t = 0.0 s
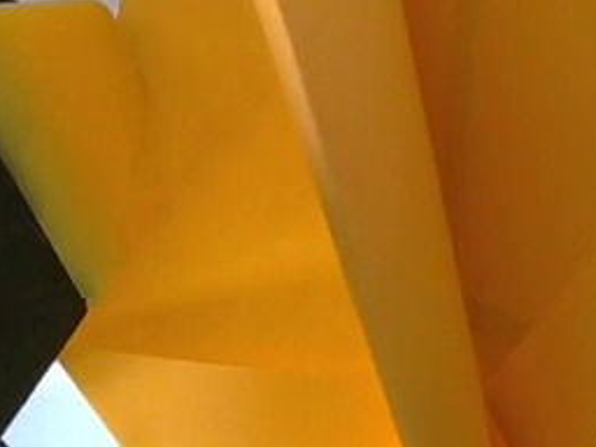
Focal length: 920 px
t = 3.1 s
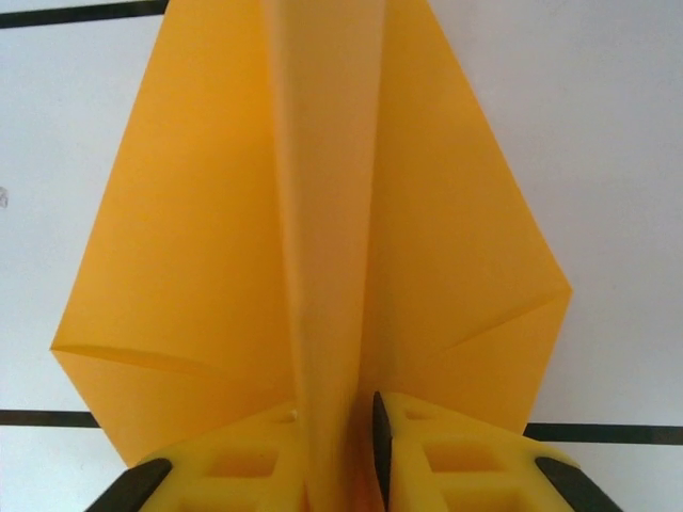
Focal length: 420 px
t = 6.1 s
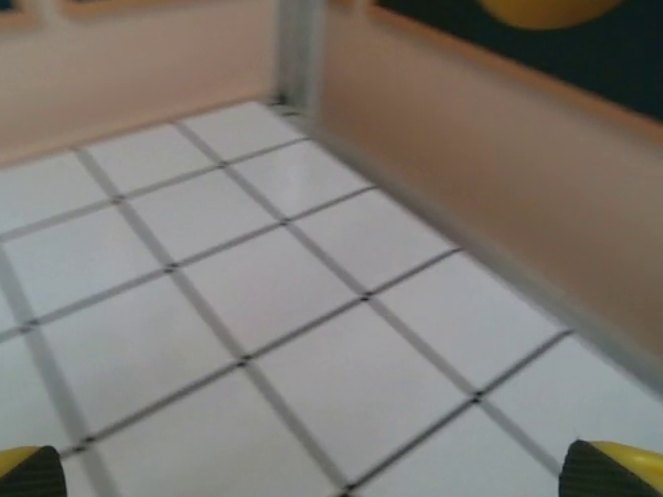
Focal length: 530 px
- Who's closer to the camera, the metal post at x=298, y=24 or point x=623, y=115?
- Point x=623, y=115.
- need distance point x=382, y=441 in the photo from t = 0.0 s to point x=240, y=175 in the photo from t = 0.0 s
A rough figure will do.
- 2 in.
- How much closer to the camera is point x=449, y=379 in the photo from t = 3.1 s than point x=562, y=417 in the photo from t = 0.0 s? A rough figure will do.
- 1 in.
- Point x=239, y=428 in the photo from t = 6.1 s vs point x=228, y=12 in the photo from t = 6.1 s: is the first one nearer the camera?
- Yep.
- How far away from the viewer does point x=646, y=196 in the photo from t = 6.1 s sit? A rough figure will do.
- 15 in.
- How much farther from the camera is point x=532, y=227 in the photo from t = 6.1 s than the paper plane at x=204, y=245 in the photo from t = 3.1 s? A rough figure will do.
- 14 in.
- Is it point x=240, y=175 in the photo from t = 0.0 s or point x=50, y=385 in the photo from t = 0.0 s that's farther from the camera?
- Point x=50, y=385 in the photo from t = 0.0 s.
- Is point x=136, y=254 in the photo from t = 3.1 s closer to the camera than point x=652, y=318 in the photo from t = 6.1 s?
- Yep.
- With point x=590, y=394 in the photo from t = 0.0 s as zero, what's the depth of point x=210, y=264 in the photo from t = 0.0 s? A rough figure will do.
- 2 in.
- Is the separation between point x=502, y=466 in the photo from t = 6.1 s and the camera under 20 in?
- Yep.
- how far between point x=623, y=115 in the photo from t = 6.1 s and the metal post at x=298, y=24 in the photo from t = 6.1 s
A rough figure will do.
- 14 in.
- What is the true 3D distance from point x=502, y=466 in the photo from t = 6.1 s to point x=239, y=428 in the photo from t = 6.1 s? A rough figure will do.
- 6 in.
